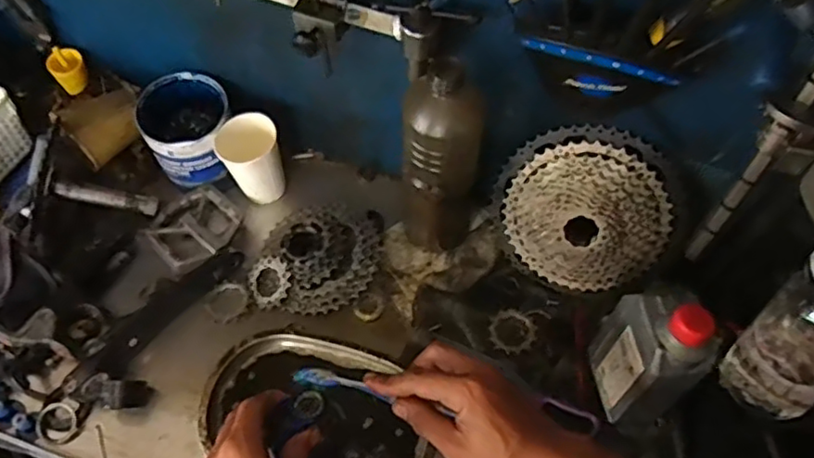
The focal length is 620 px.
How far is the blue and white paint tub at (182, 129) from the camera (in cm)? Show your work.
Endpoints: (182, 71), (182, 187)
Physical size ≈ 14.0 cm
Apparent size = 187 − 71 = 116 px
Depth = focal length × physical size ÷ apparent size = 620 × 14.0 ÷ 116 = 74.8 cm
